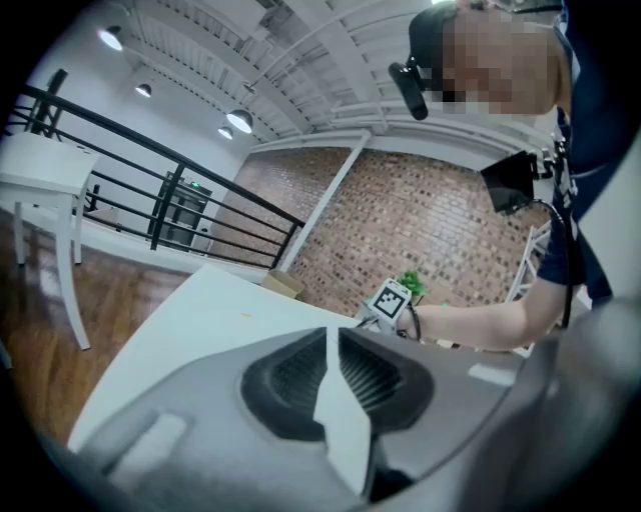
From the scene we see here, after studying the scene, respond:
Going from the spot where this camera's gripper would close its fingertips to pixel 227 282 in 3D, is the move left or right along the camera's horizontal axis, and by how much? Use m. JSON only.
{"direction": "left", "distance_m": 0.247}

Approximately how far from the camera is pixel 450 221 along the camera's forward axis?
1.119 metres

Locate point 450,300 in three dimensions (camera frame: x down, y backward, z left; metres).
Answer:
(0.397, -0.987, -1.004)

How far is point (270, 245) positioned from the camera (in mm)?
2419

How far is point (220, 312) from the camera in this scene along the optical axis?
23.3cm

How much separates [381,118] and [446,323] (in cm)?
209.8

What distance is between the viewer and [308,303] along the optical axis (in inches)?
67.86

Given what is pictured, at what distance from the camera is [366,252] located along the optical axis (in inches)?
59.31

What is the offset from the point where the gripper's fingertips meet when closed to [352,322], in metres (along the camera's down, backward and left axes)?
(0.210, -0.415, -0.089)

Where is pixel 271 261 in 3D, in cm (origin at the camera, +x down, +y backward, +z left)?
(15.6, -231.9, 85.9)

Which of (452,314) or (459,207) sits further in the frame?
(459,207)

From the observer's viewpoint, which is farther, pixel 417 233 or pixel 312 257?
pixel 312 257

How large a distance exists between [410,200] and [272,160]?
339.5cm

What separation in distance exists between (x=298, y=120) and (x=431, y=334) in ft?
11.857

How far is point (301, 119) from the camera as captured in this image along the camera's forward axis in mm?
2444

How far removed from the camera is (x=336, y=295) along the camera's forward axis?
1.565m

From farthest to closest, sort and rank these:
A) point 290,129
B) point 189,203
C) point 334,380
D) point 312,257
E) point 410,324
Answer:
point 189,203, point 290,129, point 312,257, point 410,324, point 334,380

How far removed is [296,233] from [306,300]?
3.152 feet

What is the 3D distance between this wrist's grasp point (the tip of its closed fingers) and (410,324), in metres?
0.264

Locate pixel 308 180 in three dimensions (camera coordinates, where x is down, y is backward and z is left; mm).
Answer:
(-1157, -2302, 274)

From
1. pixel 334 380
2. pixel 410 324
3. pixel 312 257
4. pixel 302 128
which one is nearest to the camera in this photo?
pixel 334 380

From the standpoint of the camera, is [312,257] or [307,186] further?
[307,186]

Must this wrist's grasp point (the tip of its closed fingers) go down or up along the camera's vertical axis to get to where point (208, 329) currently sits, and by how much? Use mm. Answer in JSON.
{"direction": "down", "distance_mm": 69}

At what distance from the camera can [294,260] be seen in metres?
2.010

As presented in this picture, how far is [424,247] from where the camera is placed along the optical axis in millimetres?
1211

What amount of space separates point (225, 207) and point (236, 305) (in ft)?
4.521

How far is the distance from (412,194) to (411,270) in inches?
30.62
